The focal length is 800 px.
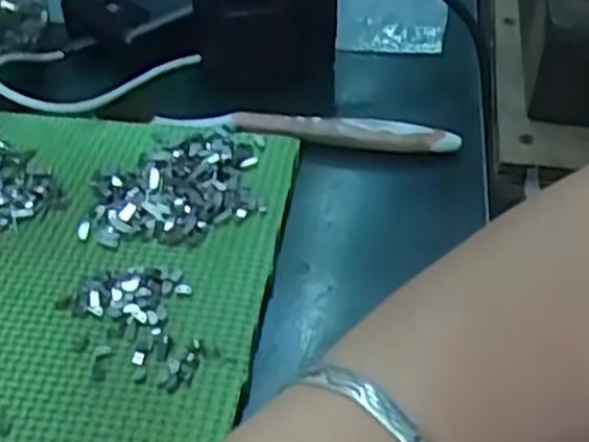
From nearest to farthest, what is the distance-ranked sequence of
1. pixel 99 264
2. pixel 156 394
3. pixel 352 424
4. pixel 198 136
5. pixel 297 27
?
1. pixel 352 424
2. pixel 156 394
3. pixel 99 264
4. pixel 198 136
5. pixel 297 27

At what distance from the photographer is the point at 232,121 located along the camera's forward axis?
16.08 inches

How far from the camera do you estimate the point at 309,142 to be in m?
0.407

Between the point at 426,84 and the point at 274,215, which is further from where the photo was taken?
the point at 426,84

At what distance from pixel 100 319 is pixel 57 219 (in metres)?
0.067

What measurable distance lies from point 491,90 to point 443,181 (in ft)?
0.339

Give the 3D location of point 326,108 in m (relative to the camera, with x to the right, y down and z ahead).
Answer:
(0.019, -0.066, 0.471)

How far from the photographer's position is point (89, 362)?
11.66 inches

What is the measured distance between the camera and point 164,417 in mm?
278

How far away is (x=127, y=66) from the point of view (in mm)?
456

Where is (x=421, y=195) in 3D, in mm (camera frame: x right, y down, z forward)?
(61, -12, 386)

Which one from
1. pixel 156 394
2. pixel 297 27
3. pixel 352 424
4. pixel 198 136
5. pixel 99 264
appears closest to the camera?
pixel 352 424

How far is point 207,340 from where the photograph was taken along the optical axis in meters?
0.302

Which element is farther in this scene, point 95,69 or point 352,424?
point 95,69

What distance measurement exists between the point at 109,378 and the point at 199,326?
0.039 metres

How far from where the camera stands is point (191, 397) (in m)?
0.283

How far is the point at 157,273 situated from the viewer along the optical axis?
325 millimetres

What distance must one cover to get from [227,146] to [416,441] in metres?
0.219

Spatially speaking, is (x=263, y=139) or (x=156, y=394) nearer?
(x=156, y=394)

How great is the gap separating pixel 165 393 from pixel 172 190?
105mm

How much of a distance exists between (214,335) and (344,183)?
12.1 centimetres

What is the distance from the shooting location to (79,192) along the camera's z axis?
1.209ft

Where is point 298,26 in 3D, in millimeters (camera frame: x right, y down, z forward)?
(2, -107, 445)
